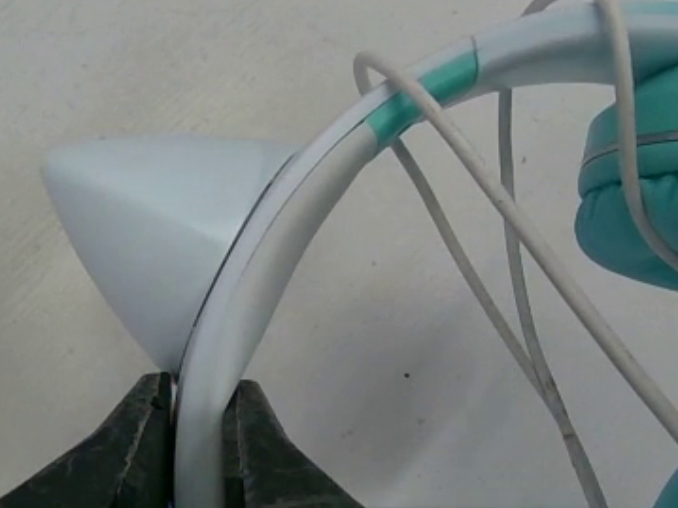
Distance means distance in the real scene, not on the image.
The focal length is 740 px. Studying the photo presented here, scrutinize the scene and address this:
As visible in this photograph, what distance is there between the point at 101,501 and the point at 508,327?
289mm

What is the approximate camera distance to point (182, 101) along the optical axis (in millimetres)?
315

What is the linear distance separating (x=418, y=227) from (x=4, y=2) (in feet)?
0.657

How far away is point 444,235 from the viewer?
1.135 feet

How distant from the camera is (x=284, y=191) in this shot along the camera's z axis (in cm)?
13.0

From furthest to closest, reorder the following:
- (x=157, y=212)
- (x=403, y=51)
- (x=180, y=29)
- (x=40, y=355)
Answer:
(x=403, y=51)
(x=180, y=29)
(x=40, y=355)
(x=157, y=212)

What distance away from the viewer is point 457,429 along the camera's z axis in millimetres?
337

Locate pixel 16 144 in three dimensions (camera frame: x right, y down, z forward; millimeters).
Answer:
(-131, -45, 290)

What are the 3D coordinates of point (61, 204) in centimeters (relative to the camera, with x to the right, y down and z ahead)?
(-5.5, -1.0, 14.2)

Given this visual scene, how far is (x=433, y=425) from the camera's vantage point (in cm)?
33.4

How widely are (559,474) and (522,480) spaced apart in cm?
1.9

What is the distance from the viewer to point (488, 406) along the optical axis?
34.3 cm

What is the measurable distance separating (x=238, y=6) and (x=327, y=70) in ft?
0.156

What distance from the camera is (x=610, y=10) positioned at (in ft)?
0.463

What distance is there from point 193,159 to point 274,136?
191 millimetres

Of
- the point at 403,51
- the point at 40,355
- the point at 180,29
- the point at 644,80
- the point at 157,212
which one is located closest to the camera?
the point at 157,212

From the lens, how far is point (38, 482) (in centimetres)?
8.8

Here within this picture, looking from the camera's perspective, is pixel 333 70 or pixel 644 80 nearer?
pixel 644 80

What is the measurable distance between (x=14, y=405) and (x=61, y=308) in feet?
0.141

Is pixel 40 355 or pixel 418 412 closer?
pixel 40 355

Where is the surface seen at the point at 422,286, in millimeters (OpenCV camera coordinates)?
(36, 15, 340)

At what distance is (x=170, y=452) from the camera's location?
12.4 centimetres

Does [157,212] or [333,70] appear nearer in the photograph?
[157,212]
